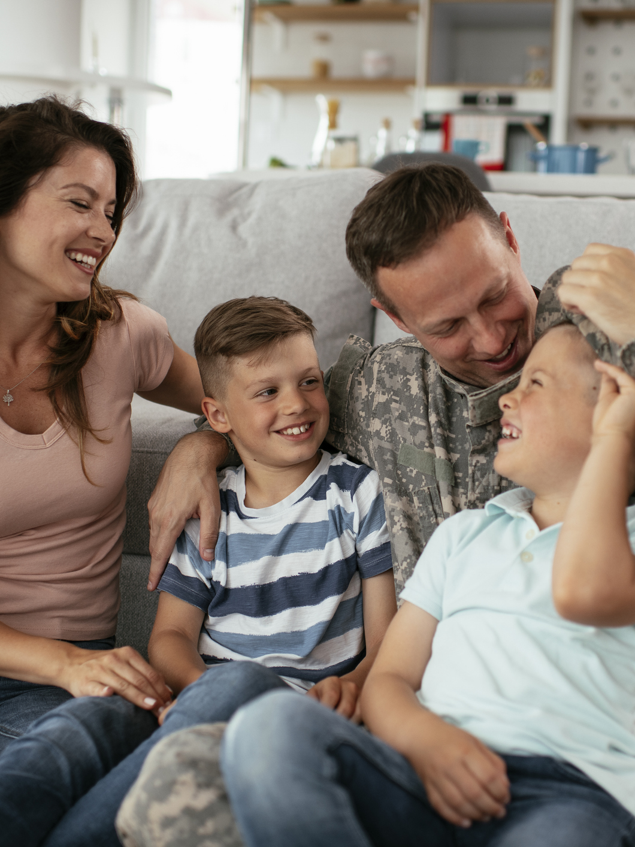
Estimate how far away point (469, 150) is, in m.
4.441
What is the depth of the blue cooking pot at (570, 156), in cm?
436.7
